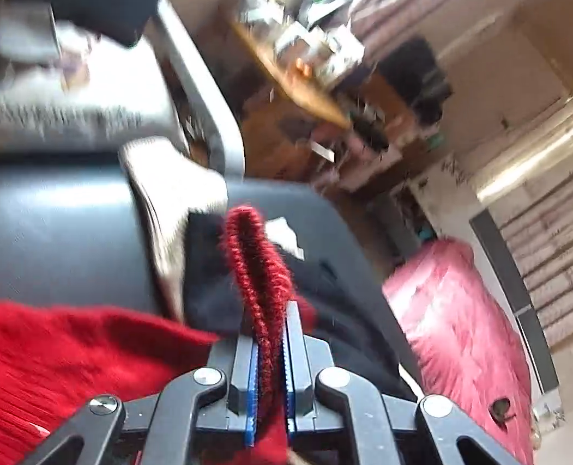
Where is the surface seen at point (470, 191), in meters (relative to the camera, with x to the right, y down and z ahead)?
(1.516, -0.318, 2.448)

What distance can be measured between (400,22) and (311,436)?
1.637m

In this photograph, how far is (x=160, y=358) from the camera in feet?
0.823

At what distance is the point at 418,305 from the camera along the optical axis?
1119mm

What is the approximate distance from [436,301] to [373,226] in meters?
1.610

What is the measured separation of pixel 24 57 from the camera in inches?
13.52

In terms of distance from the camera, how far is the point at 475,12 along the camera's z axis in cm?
168.6

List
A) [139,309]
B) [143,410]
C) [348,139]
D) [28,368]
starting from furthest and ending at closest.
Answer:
[348,139] → [139,309] → [28,368] → [143,410]

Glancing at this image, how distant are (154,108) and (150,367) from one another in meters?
0.524

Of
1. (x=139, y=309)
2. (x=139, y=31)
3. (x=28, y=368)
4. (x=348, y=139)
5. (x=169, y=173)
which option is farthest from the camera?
(x=348, y=139)

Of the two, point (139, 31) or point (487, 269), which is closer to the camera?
point (139, 31)

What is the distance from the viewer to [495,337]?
5.070 ft

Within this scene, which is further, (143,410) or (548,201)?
(548,201)

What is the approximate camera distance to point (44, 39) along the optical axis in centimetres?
37.8

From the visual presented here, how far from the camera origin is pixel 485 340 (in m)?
1.323

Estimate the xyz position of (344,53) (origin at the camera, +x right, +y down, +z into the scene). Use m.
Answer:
(0.242, -0.717, 1.198)

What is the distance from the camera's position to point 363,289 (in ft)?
2.164

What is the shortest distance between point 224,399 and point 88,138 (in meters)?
0.582

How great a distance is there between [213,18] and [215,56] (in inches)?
6.81

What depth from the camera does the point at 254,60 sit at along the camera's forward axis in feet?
3.094

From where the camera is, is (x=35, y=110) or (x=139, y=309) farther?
(x=35, y=110)

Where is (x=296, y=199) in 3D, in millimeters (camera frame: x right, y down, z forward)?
(19, -63, 642)

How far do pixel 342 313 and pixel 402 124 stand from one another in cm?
180.9
